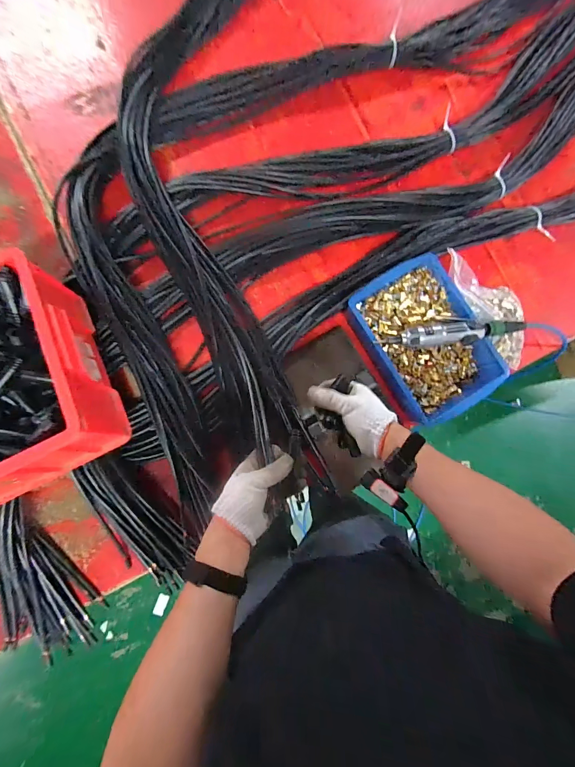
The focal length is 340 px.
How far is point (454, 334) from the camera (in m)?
0.63
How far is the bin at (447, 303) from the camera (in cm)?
69.0
